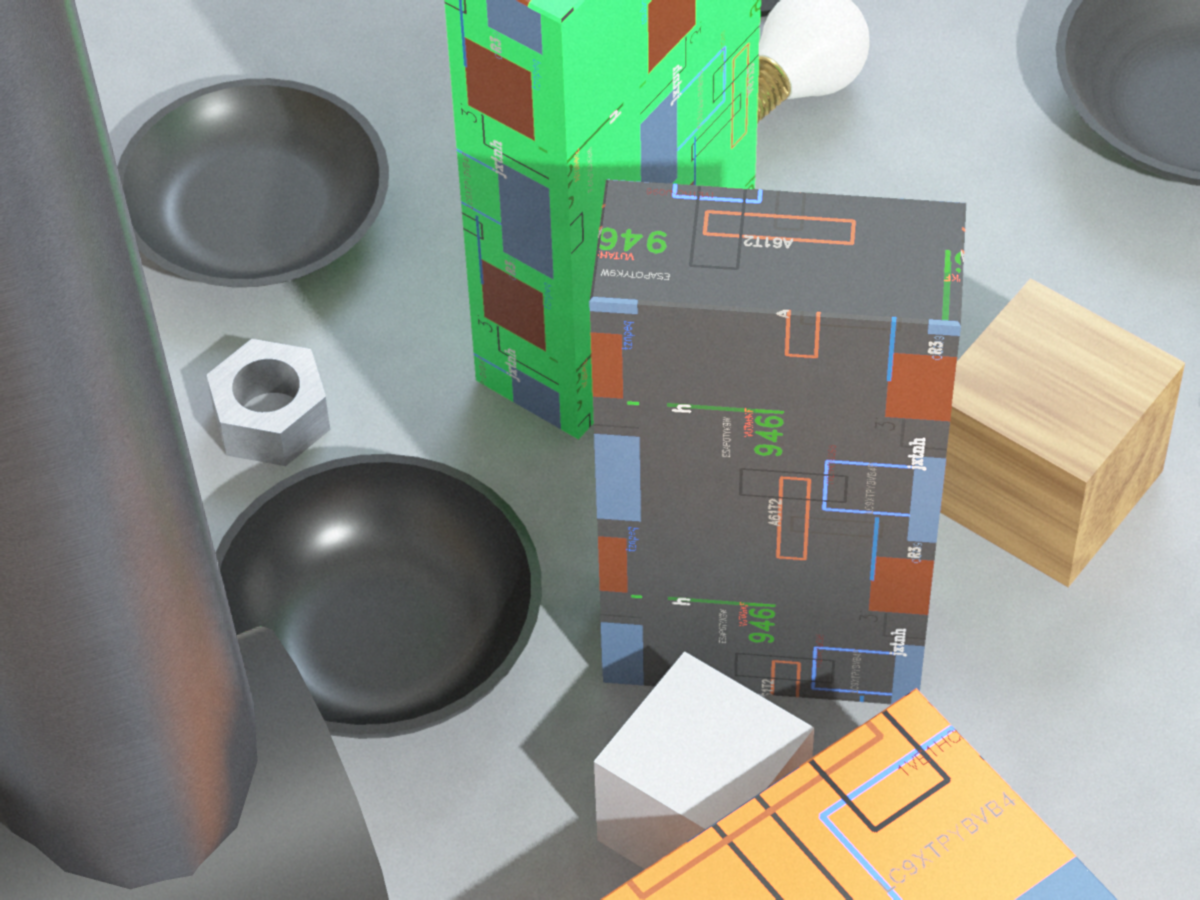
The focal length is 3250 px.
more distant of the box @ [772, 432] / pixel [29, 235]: The box @ [772, 432].
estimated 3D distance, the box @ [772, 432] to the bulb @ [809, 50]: 24 cm.
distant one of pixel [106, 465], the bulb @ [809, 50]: The bulb @ [809, 50].
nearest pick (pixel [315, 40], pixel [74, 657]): Pixel [74, 657].
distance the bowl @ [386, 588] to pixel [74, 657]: 33 cm.
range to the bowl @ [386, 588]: 94 cm.
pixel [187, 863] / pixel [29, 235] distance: 17 cm.
